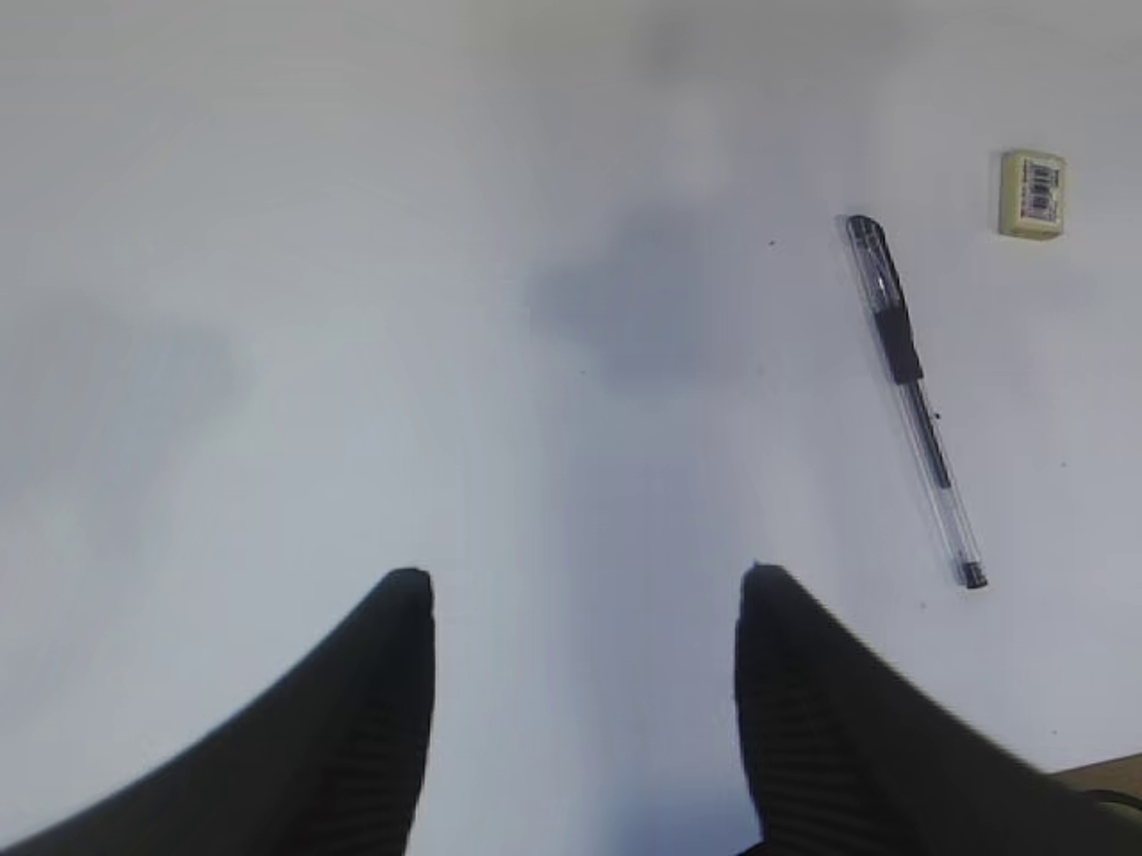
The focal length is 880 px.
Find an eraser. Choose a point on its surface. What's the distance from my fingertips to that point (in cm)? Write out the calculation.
Where the fingertips would meet: pixel (587, 629), depth ~ 12.0 cm
Eraser: pixel (1034, 189), depth ~ 35.4 cm
Forward = object depth - fingertip depth = 35.4 - 12.0 = 23.4 cm
Right of the fingertips ~ 18.3 cm
Down from the fingertips ~ -11.5 cm
Distance = sqrt(forward**2 + right**2 + down**2) = sqrt(23.4**2 + 18.3**2 + (-11.5)**2) = 31.9 cm
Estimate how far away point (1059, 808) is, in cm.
6.7
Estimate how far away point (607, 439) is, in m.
0.329
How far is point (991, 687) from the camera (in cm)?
34.4
